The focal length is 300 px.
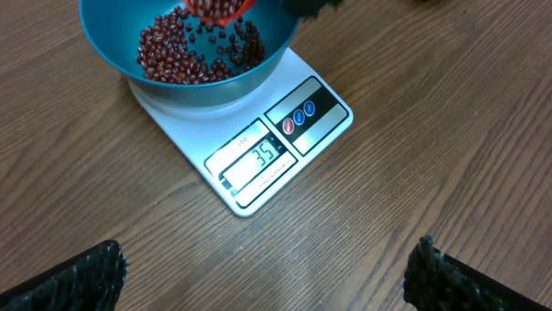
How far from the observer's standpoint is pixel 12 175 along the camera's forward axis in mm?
266

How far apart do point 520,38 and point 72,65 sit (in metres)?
0.523

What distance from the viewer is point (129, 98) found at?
0.988 ft

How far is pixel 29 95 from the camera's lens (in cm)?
29.4

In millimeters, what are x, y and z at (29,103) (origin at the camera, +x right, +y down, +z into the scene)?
(-246, -51, 291)

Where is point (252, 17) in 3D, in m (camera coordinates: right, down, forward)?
(-0.024, -0.137, 0.295)

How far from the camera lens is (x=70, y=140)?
0.281 meters

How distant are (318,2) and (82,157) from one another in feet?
0.815

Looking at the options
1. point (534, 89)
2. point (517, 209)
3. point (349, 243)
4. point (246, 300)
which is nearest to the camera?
point (246, 300)

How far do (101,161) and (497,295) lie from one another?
300mm

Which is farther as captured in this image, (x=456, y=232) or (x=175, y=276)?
(x=456, y=232)

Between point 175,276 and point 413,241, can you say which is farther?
point 413,241

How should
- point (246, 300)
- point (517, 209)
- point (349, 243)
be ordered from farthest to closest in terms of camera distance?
point (517, 209) > point (349, 243) > point (246, 300)

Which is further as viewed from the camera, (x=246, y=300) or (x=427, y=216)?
(x=427, y=216)

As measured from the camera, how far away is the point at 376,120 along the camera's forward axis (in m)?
0.315

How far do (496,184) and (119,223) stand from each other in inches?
14.24

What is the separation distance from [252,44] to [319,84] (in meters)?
0.076

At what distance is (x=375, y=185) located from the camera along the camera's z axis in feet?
0.955

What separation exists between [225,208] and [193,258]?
50 mm

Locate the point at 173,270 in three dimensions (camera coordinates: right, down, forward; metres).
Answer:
(-0.086, 0.097, 0.251)

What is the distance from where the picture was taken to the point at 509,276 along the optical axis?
0.889ft

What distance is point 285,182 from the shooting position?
0.884 feet

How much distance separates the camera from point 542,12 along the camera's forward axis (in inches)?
15.22
